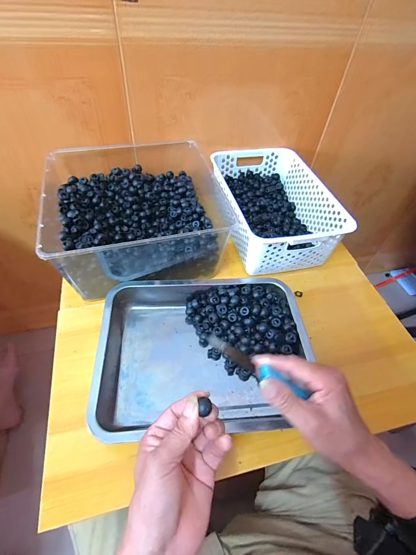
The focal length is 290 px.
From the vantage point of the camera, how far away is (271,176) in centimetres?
71.5

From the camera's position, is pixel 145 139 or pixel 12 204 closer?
pixel 145 139

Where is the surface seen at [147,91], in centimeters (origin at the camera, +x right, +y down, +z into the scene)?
(-11.3, -34.6, 53.6)

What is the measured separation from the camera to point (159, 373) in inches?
17.25

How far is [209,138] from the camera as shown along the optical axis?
0.63 meters

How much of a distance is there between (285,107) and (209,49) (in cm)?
20.0

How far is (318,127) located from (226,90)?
0.787ft

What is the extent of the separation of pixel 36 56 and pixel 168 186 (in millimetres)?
291

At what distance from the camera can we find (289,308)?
479mm

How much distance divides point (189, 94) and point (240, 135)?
14.4 cm

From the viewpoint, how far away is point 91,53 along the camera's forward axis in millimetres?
476

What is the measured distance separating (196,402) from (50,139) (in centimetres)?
56.6

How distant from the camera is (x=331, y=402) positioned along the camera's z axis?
27.7cm

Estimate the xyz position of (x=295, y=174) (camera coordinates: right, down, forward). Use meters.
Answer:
(0.205, -0.240, 0.670)

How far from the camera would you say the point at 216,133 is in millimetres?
625

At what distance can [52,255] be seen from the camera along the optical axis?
1.289 ft

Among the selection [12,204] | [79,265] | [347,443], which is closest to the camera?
[347,443]

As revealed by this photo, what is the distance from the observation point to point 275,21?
19.39 inches

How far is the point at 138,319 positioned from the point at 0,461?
2.001ft

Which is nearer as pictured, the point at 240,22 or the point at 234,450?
the point at 234,450

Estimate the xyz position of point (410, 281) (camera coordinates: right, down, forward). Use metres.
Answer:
(0.886, 0.016, 1.256)

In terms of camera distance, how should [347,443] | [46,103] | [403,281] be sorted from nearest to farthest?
[347,443] → [46,103] → [403,281]
